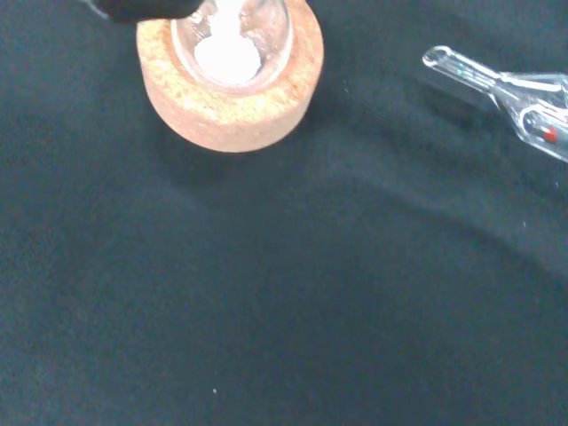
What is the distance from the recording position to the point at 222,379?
21.5cm

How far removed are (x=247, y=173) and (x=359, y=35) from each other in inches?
3.81

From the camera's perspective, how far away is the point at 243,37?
0.728 ft

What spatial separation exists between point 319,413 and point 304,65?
0.144 m

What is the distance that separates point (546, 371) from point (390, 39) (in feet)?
0.571

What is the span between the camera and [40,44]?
0.246 meters

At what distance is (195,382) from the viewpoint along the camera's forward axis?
0.213 m

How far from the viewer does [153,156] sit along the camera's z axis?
0.239 meters

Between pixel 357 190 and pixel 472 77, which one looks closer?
pixel 357 190

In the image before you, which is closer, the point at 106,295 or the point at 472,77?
the point at 106,295

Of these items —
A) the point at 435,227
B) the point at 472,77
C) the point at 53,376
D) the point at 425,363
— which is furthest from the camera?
the point at 472,77

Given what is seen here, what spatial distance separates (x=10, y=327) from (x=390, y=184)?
17.1 centimetres

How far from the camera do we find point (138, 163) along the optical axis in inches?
9.32

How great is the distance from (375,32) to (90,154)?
0.153m

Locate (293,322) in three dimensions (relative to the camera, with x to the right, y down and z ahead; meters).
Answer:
(0.003, 0.046, 0.227)

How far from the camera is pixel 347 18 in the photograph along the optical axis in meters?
0.278

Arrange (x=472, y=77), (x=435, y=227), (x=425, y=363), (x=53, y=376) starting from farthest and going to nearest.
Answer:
(x=472, y=77) > (x=435, y=227) > (x=425, y=363) > (x=53, y=376)

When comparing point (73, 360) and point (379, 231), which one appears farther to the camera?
point (379, 231)

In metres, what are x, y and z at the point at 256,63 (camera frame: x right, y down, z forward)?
(-0.013, -0.063, 0.227)

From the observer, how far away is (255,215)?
23.8 cm

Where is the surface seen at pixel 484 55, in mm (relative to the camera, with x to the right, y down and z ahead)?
(103, -83, 285)

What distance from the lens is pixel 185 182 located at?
23.8 centimetres

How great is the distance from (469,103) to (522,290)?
3.76 inches
